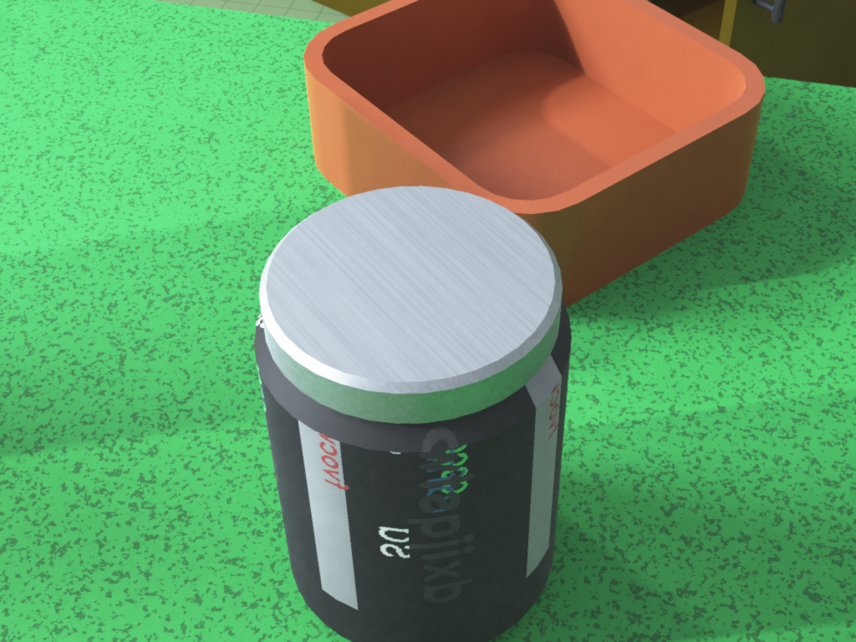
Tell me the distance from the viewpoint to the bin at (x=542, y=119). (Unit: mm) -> Roughly 584 mm.
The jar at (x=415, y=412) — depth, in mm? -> I'd estimate 309 mm.
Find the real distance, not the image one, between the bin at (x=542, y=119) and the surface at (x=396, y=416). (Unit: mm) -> Straight line: 304 mm.
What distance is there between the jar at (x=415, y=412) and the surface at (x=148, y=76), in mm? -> approx 369 mm
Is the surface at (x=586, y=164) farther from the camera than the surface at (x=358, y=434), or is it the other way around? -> Probably the surface at (x=586, y=164).
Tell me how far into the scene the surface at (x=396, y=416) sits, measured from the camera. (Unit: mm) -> The surface at (x=396, y=416) sits about 310 mm away.
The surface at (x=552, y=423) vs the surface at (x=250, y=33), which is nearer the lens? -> That would be the surface at (x=552, y=423).
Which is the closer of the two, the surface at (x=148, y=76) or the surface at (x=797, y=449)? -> the surface at (x=797, y=449)
